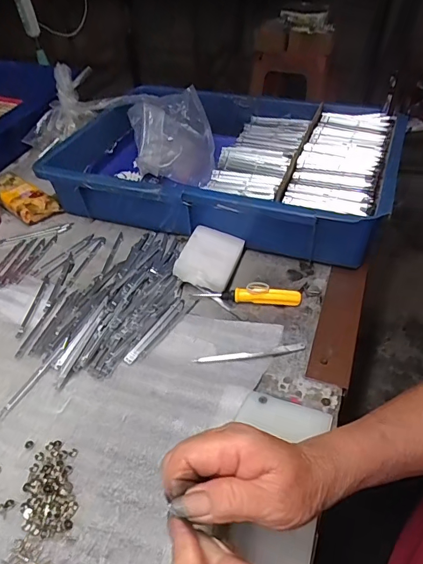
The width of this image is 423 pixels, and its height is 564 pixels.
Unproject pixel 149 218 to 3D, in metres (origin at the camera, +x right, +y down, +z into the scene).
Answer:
(-0.077, -0.079, 0.529)

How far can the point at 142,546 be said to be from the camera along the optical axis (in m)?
0.288

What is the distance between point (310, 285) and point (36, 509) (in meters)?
0.327

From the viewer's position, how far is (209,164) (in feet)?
2.093

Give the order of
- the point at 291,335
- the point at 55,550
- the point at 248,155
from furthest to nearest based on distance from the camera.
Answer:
the point at 248,155, the point at 291,335, the point at 55,550

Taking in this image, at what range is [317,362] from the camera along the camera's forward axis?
1.299 feet

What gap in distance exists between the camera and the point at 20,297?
0.471 metres

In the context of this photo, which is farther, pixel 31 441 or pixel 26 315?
pixel 26 315

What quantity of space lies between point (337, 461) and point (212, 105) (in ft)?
1.830

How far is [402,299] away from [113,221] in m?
1.017

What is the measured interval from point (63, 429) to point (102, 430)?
34 millimetres

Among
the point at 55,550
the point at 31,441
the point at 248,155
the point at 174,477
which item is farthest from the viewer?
the point at 248,155

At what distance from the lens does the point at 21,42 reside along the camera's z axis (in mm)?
1744

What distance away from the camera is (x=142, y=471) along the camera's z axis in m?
0.328

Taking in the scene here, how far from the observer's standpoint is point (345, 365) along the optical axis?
38.7 centimetres

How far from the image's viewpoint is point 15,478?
32.9 centimetres

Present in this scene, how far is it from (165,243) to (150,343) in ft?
0.492

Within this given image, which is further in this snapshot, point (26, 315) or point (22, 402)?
point (26, 315)

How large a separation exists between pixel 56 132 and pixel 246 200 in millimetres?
394

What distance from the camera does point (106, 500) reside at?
31.5 centimetres

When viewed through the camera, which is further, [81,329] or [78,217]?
[78,217]

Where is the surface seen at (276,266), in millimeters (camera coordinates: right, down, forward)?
(75, -18, 490)

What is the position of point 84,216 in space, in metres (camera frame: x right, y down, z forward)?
(-0.170, -0.087, 0.572)
